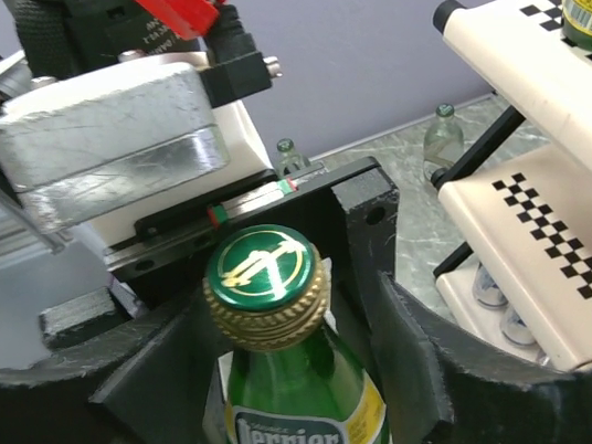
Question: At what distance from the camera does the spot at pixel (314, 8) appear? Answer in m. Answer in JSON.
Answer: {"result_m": 0.717}

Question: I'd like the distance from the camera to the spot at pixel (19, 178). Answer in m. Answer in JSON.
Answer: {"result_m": 0.084}

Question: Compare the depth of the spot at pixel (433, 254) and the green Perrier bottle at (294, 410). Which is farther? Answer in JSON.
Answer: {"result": "spot at pixel (433, 254)"}

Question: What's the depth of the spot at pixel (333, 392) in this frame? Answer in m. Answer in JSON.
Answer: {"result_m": 0.130}

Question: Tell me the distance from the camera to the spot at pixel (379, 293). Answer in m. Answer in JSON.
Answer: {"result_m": 0.134}

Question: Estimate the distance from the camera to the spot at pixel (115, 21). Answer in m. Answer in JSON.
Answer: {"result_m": 0.147}

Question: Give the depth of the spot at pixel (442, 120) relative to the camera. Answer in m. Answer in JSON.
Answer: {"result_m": 0.676}

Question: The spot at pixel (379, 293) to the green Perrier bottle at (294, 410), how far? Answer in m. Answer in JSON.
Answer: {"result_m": 0.044}

